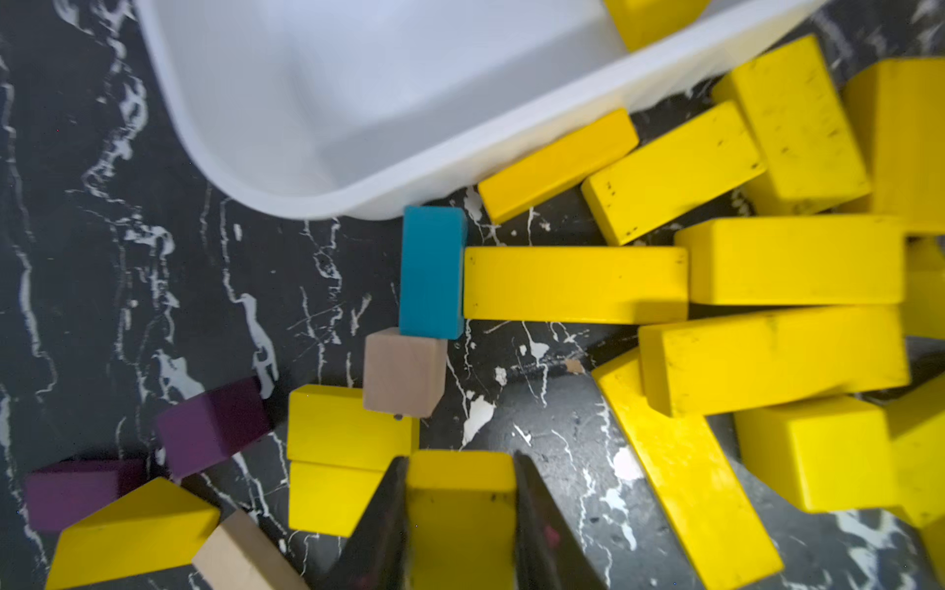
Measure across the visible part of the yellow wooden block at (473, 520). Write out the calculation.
Physical size ≈ 2.5 cm
Edges: (409, 520), (516, 520)
Size in the image = 516 - 409 = 107 px
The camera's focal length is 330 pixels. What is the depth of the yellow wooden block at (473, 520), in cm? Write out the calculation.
Distance = focal length × physical size / size in the image = 330 × 2.5 / 107 = 7.7 cm
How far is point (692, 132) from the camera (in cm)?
12.8
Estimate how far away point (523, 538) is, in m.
0.078
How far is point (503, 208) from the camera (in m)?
0.126
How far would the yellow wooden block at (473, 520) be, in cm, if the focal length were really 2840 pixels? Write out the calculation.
Distance = focal length × physical size / size in the image = 2840 × 2.5 / 107 = 66.4 cm
